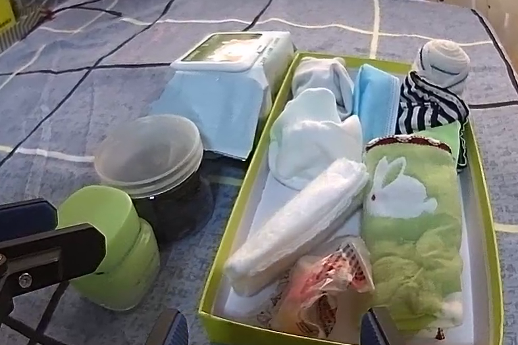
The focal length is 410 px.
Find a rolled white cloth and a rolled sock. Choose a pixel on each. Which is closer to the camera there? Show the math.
Rolled white cloth: pixel (299, 219), depth ≈ 21.1 cm
Rolled sock: pixel (443, 58), depth ≈ 27.3 cm
Compare the depths: 21.1 < 27.3
Answer: rolled white cloth
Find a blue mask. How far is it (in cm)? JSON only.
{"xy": [376, 97], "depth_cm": 28.4}
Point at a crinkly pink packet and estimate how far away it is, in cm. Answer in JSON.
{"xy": [325, 284], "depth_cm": 18.6}
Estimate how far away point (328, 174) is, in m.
0.230
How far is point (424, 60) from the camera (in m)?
0.282
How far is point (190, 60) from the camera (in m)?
0.289
